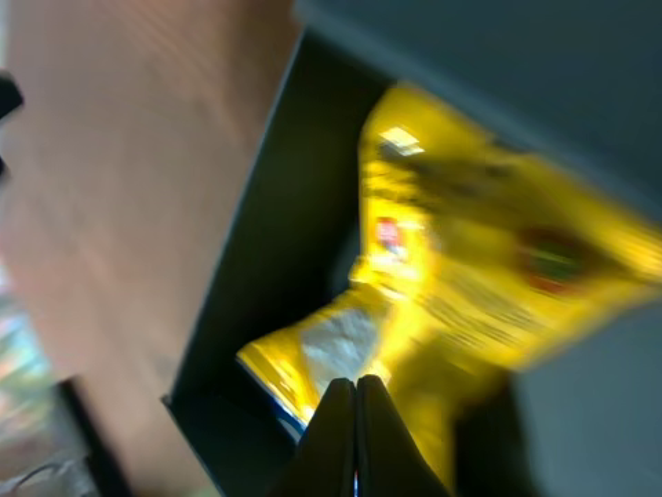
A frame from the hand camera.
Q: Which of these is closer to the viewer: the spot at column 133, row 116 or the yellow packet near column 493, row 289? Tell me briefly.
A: Looks like the yellow packet near column 493, row 289.
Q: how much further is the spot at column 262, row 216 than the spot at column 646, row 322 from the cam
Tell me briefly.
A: Close to 3.9 cm.
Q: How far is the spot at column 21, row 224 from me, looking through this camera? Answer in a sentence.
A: It's about 63.0 cm away.
